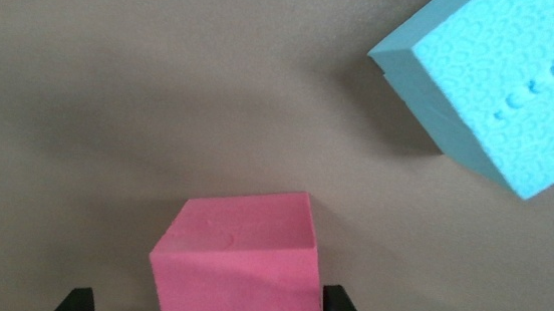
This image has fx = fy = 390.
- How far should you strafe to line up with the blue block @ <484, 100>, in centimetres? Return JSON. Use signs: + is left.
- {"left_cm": -8.1}
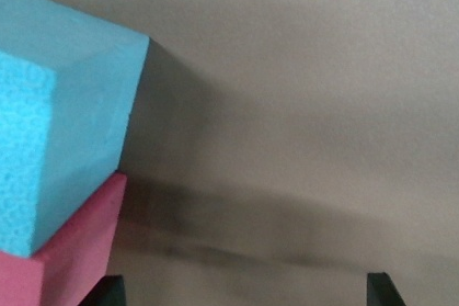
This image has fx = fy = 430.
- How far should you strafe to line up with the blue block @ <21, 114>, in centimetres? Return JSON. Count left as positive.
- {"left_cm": 5.2}
